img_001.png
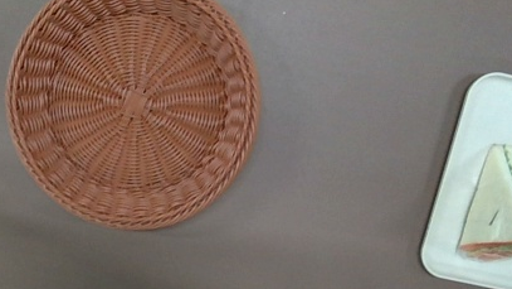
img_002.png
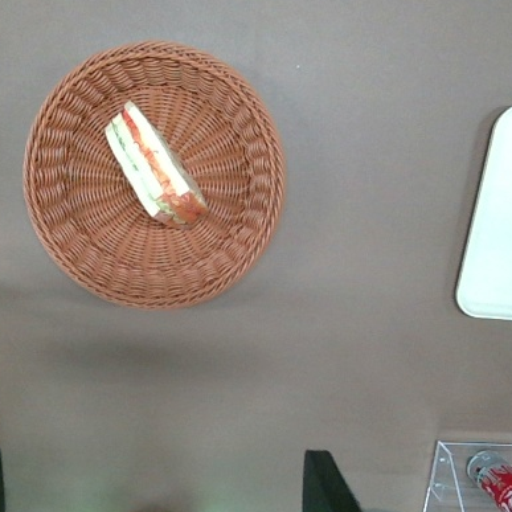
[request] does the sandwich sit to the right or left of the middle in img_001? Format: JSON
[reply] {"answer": "right"}
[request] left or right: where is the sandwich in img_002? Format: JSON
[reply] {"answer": "left"}
